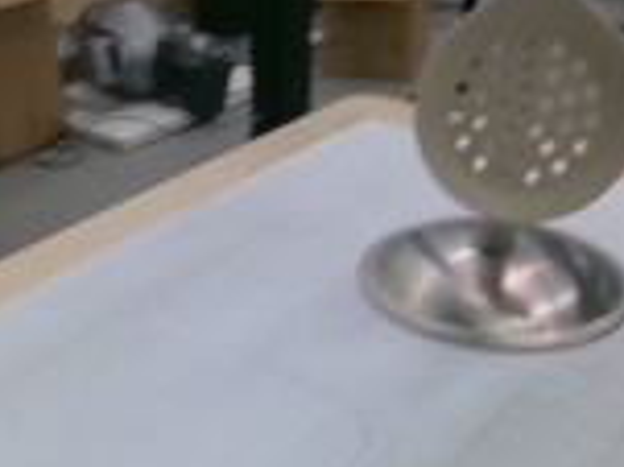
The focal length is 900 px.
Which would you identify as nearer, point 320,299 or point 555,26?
point 555,26

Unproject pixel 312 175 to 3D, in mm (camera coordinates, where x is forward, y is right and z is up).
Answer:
(655, -2, 41)

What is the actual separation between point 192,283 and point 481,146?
0.18 m

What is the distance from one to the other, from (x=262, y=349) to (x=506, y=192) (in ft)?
0.49

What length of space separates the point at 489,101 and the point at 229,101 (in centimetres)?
223.0

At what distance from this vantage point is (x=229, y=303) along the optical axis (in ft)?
1.62

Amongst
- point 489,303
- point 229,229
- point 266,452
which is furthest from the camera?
point 229,229

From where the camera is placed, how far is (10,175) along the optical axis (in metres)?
2.27

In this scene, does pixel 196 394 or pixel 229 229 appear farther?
pixel 229 229

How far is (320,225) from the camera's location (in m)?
0.58

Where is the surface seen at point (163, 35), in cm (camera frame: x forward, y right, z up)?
(264.8, -44.2, 57.8)

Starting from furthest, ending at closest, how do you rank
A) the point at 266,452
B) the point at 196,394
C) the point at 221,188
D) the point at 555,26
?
the point at 221,188, the point at 555,26, the point at 196,394, the point at 266,452

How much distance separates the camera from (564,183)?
46.9 centimetres

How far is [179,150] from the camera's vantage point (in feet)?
7.87

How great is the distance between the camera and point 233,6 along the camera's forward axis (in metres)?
3.34

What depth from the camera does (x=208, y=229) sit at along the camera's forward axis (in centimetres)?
57.8

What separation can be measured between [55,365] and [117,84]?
2.31m

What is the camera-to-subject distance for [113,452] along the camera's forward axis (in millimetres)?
382

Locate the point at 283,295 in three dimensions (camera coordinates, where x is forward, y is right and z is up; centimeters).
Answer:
(50.5, -1.8, -3.5)

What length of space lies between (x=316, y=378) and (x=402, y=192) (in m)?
0.23

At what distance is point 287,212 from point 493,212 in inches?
6.29

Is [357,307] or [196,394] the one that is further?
[357,307]

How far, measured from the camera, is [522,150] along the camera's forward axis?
1.552ft
